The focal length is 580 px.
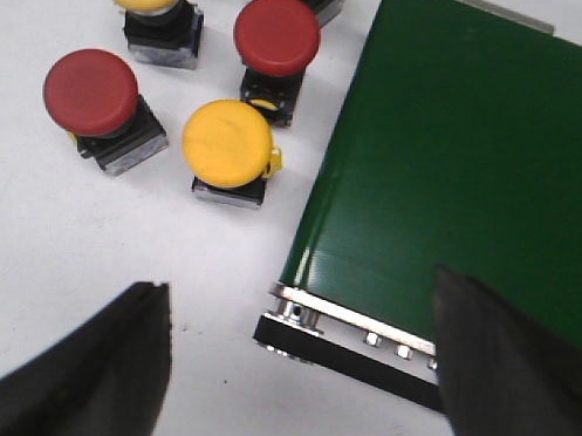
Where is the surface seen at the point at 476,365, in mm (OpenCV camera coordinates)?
(31, 24, 98)

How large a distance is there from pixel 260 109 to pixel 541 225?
0.475 feet

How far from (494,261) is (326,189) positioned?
77 millimetres

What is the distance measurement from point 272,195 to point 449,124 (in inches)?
4.12

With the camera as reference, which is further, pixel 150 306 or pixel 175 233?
pixel 175 233

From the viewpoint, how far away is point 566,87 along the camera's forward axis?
0.26m

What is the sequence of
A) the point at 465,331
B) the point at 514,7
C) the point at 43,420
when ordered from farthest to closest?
the point at 514,7, the point at 465,331, the point at 43,420

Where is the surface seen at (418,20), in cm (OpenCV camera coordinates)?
(5.9, -9.1, 26.2)

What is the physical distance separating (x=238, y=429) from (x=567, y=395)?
24.6 cm

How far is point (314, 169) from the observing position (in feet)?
1.04

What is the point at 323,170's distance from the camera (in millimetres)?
251

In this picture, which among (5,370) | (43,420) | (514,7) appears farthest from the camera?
(514,7)

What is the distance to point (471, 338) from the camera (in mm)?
99

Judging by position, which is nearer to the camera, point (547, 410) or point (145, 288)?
point (547, 410)

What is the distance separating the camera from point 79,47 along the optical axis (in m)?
0.32

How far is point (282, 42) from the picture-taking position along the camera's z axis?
25.0 cm

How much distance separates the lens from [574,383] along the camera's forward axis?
0.07m

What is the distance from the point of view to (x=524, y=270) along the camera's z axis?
0.804 ft

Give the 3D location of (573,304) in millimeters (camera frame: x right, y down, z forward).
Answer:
(118, 36, 244)

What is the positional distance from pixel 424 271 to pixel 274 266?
0.09 meters

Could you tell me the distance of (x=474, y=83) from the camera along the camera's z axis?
25.8 centimetres

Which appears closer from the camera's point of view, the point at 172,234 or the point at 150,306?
the point at 150,306

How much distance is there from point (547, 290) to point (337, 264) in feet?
0.29
